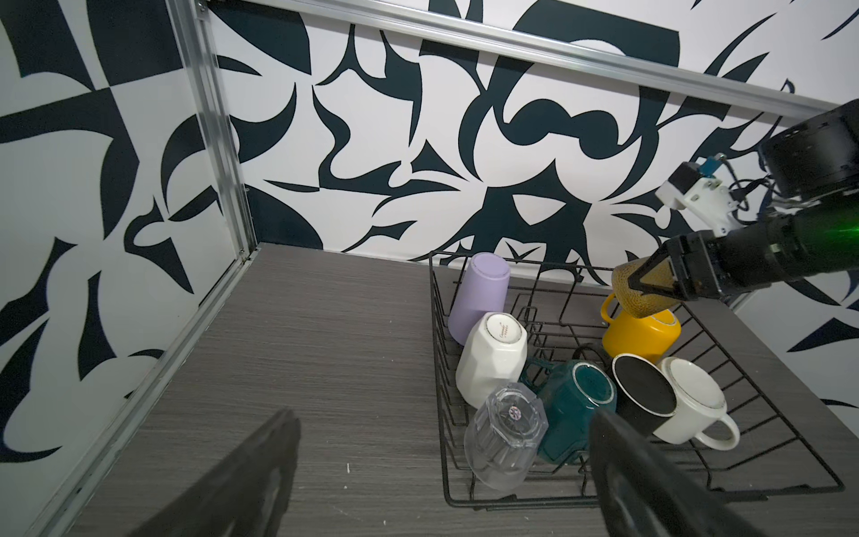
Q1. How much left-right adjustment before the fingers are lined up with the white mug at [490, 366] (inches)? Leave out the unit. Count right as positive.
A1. +2.5

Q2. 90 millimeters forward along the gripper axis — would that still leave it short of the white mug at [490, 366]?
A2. yes

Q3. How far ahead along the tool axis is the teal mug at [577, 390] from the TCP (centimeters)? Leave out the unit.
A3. 16.5

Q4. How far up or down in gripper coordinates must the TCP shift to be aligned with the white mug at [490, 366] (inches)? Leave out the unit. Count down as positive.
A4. +7.0

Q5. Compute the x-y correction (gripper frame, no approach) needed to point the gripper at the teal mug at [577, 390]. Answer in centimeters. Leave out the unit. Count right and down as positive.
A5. (+15.0, +17.6)

